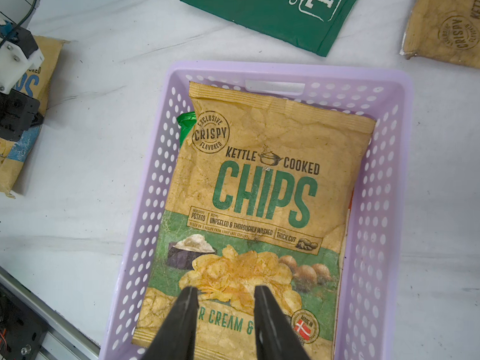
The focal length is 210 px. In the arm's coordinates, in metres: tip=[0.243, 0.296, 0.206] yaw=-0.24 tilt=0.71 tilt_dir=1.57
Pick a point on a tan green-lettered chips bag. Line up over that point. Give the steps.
Tan green-lettered chips bag: pixel (258, 197)
Going straight down, the gripper lands at: (252, 258)
Error right in the image ≈ 0.009 m
Error up in the image ≈ 0.060 m
Image right, in the arm's axes = (cos(yaw), sin(yaw)) = (cos(-0.24), sin(-0.24)) = (0.971, -0.238)
Image up, in the arm's axes = (-sin(yaw), cos(yaw)) = (0.238, 0.971)
Move = error right × image right + error up × image up = 0.009 × (0.971, -0.238) + 0.060 × (0.238, 0.971) = (0.023, 0.056) m
Goal = tip + move = (0.243, 0.296) + (0.023, 0.056) = (0.266, 0.352) m
Distance to move = √(0.023² + 0.056²) = 0.061 m
Lined up to begin with (within 0.02 m)? 0.061 ≥ 0.02, so no
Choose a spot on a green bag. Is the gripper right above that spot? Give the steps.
Green bag: pixel (186, 122)
Going straight down, the gripper lands at: (252, 258)
Error right in the image ≈ -0.077 m
Error up in the image ≈ 0.149 m
Image right, in the arm's axes = (cos(yaw), sin(yaw)) = (cos(-0.24), sin(-0.24)) = (0.971, -0.238)
Image up, in the arm's axes = (-sin(yaw), cos(yaw)) = (0.238, 0.971)
Move = error right × image right + error up × image up = -0.077 × (0.971, -0.238) + 0.149 × (0.238, 0.971) = (-0.039, 0.163) m
Goal = tip + move = (0.243, 0.296) + (-0.039, 0.163) = (0.204, 0.459) m
Distance to move = √((-0.039)² + 0.163²) = 0.168 m
Lined up (within 0.02 m)? 0.168 ≥ 0.02, so no
